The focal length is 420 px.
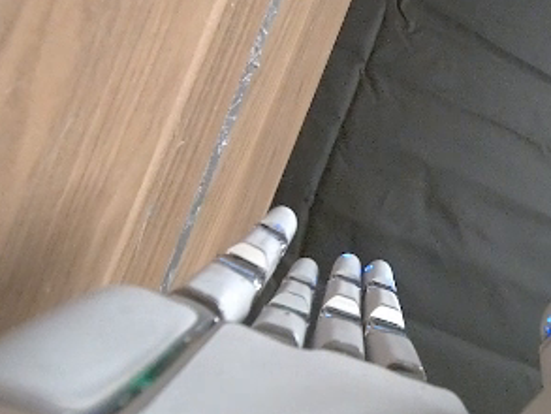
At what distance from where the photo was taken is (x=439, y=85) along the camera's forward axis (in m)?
0.570

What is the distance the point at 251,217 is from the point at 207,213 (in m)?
0.142

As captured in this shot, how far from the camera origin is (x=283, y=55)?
1.363ft

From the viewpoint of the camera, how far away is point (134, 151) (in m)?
0.254

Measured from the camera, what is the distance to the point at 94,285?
0.268 m

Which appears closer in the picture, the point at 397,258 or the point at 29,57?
the point at 29,57

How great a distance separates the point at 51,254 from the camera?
224 mm

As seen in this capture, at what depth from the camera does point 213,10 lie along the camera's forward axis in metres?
0.272

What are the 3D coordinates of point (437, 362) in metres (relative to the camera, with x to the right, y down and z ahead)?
(0.227, 0.206, 0.553)

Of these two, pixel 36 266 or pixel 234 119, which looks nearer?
pixel 36 266

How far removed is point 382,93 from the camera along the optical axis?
1.916 ft

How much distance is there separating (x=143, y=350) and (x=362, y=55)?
580mm

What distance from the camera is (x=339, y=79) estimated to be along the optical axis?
23.42 inches

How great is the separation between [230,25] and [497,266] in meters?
0.453

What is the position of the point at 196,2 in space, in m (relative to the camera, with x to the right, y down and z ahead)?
(-0.036, -0.097, 0.254)

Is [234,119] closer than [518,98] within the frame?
Yes

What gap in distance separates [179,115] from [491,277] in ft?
1.518

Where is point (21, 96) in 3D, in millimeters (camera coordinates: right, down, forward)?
(-79, -32, 178)

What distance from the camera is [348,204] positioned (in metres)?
0.587

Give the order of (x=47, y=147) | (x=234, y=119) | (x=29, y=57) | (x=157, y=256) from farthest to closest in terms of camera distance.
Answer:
(x=234, y=119) → (x=157, y=256) → (x=47, y=147) → (x=29, y=57)

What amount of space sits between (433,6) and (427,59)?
0.068m

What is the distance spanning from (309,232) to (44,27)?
445mm

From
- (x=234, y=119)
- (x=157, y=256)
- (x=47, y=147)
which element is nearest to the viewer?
(x=47, y=147)
